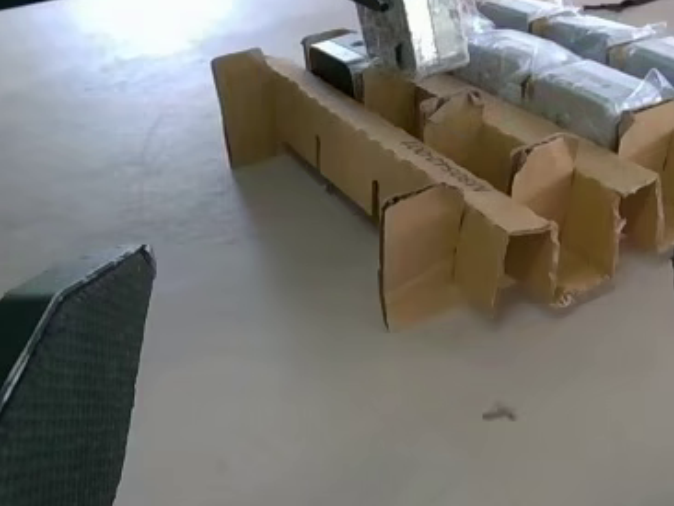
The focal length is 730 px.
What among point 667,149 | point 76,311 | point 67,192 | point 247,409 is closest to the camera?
point 76,311

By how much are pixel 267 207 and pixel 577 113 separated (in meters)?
0.123

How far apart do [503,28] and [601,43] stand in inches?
1.82

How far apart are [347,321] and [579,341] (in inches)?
2.79

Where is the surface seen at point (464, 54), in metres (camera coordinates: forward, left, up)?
(0.268, -0.048, 0.075)

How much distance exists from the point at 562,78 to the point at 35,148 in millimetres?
245

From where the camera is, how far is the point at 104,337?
0.275ft

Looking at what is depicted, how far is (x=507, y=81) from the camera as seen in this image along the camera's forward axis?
0.287m

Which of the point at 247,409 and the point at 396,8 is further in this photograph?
the point at 396,8

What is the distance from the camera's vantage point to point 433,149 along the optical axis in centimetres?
24.5

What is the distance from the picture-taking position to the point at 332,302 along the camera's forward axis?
0.797 feet

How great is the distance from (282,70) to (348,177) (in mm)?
62

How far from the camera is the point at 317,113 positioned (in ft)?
0.917

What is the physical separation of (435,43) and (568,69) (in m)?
0.055

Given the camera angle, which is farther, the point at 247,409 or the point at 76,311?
the point at 247,409

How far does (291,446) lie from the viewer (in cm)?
19.1

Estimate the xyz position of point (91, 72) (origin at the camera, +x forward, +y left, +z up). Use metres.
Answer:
(0.445, 0.152, 0.112)

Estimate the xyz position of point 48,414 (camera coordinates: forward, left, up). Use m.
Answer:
(0.069, 0.027, -0.015)

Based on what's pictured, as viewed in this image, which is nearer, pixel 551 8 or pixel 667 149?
pixel 667 149

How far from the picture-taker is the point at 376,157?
0.819ft

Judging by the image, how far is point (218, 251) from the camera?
0.886 feet

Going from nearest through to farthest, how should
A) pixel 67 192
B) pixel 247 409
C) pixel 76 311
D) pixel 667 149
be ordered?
pixel 76 311 < pixel 247 409 < pixel 667 149 < pixel 67 192

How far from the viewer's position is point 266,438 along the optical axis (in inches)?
7.64
